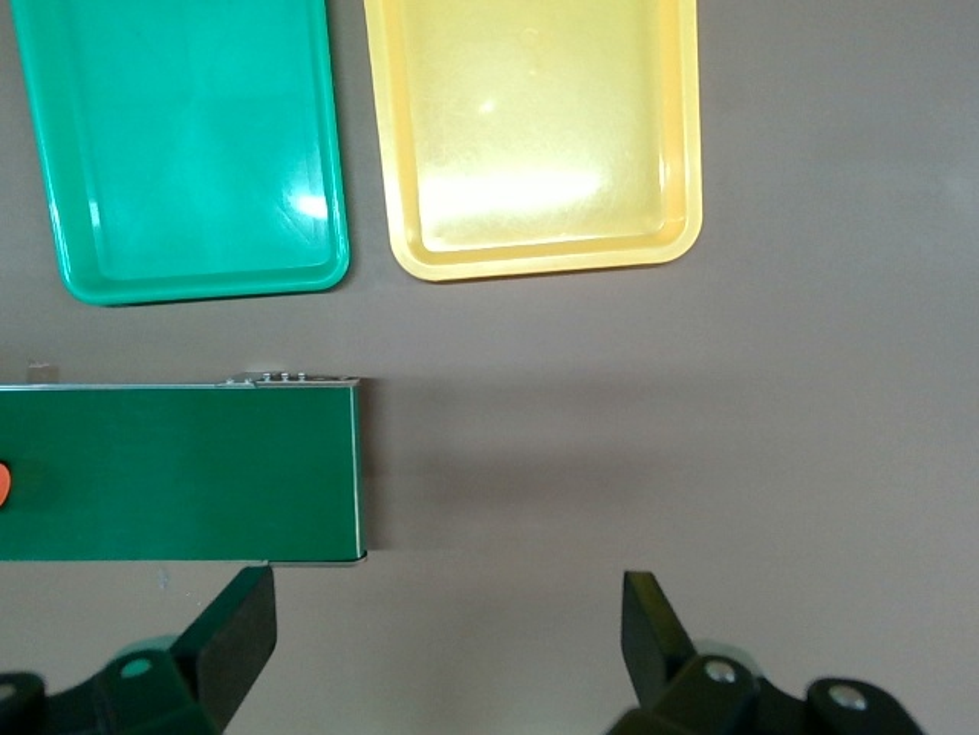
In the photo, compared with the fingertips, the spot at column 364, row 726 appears lower.
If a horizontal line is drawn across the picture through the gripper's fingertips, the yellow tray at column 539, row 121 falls above it.
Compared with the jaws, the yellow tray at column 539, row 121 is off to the right.
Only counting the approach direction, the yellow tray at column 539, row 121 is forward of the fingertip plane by 38 centimeters.
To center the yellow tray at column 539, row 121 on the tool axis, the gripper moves 5 centimeters to the right and 23 centimeters up.
